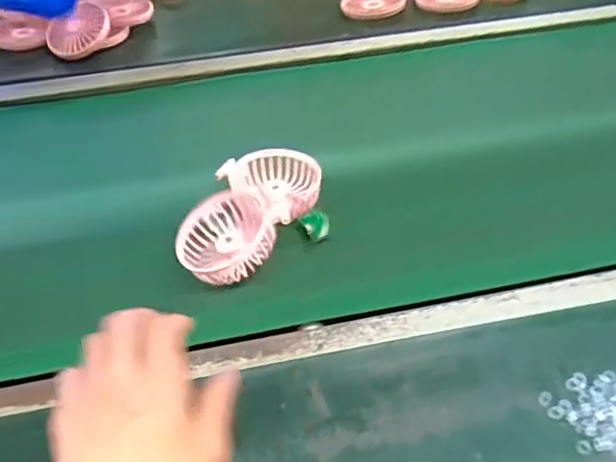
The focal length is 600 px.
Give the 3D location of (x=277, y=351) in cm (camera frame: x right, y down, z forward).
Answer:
(-2.5, 9.8, 48.0)

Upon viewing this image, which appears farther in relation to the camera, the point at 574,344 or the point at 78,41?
the point at 78,41

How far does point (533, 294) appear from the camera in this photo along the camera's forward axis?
1.691 feet

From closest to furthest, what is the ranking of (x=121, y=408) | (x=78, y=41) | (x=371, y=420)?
(x=121, y=408) → (x=371, y=420) → (x=78, y=41)

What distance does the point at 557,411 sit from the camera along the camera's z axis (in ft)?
1.451

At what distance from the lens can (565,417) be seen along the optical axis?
43.9 centimetres

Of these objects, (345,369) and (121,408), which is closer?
(121,408)

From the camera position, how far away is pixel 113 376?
320mm

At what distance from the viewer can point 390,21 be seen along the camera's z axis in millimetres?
862

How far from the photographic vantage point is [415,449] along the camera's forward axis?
1.378 ft

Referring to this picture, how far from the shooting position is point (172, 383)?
0.315 metres

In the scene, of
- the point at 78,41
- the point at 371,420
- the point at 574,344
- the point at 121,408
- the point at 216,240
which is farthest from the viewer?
the point at 78,41

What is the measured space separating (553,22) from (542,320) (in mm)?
584

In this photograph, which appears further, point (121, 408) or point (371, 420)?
point (371, 420)

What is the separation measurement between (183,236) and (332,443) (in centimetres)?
23.7

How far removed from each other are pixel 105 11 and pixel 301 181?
1.311 ft

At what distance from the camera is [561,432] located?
0.433 metres

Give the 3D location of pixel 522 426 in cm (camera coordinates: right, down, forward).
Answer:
(15.8, 14.4, 43.6)

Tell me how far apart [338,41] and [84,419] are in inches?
26.10

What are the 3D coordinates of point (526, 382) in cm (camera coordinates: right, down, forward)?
(16.9, 11.8, 45.9)

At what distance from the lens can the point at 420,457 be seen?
416 mm

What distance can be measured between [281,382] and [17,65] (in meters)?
0.619

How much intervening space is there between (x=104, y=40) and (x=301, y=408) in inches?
22.49
